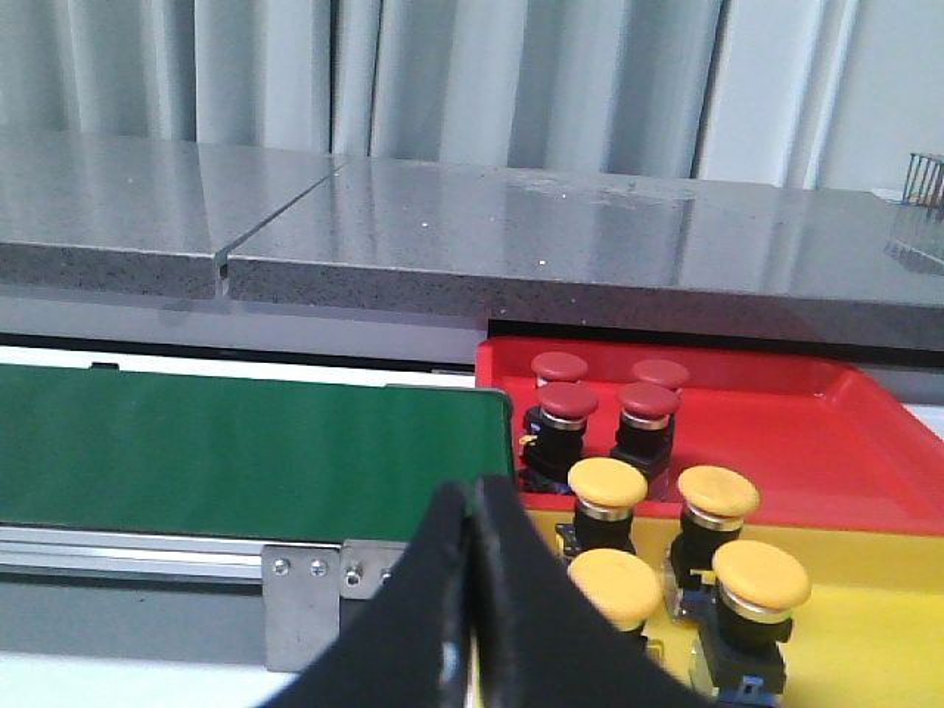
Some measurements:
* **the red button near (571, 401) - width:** 3.5 centimeters.
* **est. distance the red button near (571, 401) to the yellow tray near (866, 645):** 19.0 centimeters.
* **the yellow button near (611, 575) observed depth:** 29.5 centimeters.
